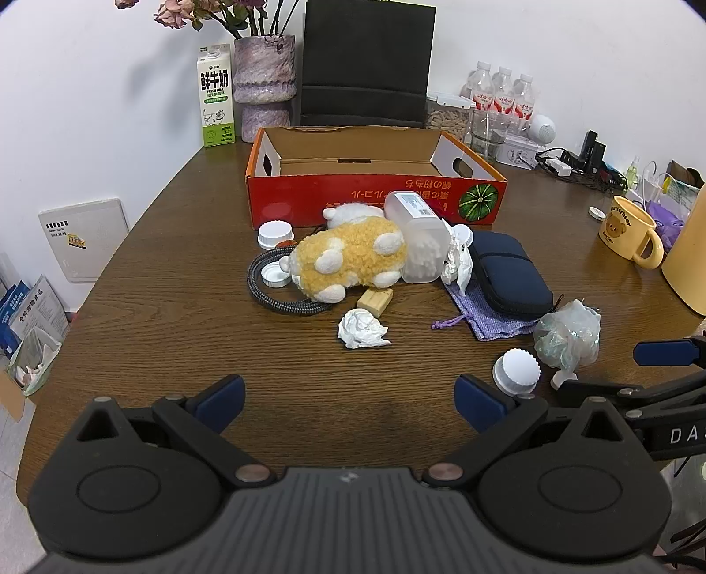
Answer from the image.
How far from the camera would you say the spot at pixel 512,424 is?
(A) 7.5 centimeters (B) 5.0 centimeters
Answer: A
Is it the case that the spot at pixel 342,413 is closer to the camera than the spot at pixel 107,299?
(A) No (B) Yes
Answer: B
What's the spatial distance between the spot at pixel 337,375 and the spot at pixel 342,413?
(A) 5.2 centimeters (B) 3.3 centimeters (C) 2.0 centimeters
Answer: B
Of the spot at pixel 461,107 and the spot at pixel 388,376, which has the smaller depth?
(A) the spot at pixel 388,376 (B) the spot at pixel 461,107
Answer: A
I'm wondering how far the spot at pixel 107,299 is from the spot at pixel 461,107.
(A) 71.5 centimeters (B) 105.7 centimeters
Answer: A
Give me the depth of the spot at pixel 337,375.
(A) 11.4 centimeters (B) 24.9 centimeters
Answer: B
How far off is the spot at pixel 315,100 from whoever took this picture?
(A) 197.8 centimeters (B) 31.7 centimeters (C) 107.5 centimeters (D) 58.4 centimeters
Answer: D
